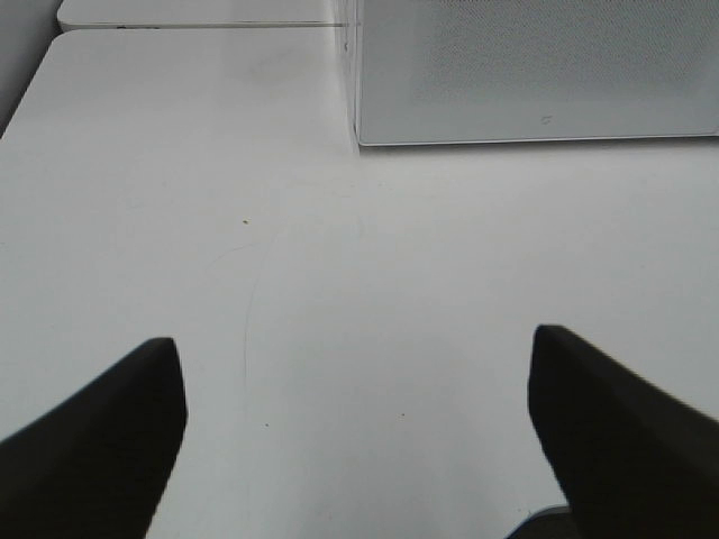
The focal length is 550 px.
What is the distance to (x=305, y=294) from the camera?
17.45 inches

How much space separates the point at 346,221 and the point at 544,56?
8.73 inches

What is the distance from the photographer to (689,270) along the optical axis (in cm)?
46.6

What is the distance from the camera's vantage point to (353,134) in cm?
57.2

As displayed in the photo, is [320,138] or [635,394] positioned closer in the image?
[635,394]

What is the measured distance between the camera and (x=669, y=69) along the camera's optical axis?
497 millimetres

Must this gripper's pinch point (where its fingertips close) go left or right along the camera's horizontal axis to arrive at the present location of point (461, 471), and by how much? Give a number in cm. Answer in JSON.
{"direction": "right", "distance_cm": 6.6}

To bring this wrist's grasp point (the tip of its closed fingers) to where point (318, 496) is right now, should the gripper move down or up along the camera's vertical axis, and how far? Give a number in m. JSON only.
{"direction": "down", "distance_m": 0.124}

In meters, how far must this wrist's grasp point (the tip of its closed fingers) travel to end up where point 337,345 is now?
0.298

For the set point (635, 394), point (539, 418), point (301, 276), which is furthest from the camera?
point (301, 276)

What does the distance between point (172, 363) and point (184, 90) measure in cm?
56.2

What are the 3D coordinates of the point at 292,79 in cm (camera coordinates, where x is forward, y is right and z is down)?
(63.5, -7.4, -18.9)

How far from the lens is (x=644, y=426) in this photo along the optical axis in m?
0.080

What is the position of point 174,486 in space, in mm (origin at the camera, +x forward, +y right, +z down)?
(349, -114, 151)

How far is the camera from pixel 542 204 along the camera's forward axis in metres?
0.512

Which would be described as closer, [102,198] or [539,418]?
[539,418]

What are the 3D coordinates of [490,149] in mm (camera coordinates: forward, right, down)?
(560, 134, -96)

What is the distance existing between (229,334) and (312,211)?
0.140 meters

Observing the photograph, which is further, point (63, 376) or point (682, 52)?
point (682, 52)

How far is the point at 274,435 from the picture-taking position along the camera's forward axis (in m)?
0.371

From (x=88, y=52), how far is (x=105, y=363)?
43.1 centimetres

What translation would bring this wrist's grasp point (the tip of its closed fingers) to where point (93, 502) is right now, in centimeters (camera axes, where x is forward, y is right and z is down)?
(-3.7, -3.9, 0.7)

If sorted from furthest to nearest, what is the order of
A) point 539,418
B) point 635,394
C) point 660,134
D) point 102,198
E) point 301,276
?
point 660,134, point 102,198, point 301,276, point 539,418, point 635,394

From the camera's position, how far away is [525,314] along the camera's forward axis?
435mm

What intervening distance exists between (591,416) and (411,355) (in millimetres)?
319

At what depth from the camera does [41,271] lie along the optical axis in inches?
17.92

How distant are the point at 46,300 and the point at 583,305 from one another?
421mm
